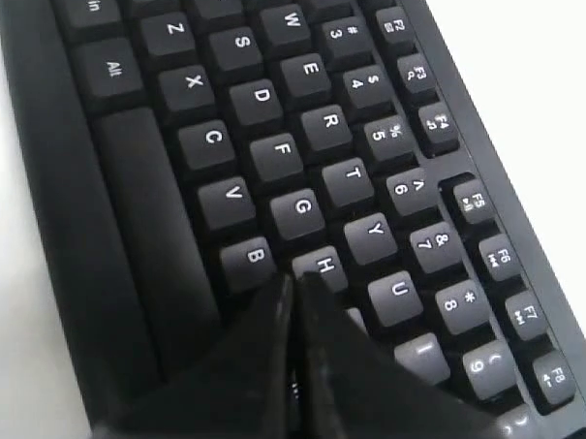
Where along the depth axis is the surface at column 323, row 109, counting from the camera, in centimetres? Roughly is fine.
15 cm.
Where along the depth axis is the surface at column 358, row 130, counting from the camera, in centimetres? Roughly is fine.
15 cm.
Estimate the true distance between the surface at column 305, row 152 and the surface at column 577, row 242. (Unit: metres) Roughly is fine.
0.12 m.
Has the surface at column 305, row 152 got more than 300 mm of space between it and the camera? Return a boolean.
False
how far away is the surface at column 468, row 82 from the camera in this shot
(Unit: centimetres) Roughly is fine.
19 cm.
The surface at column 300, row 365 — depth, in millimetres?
104 mm.
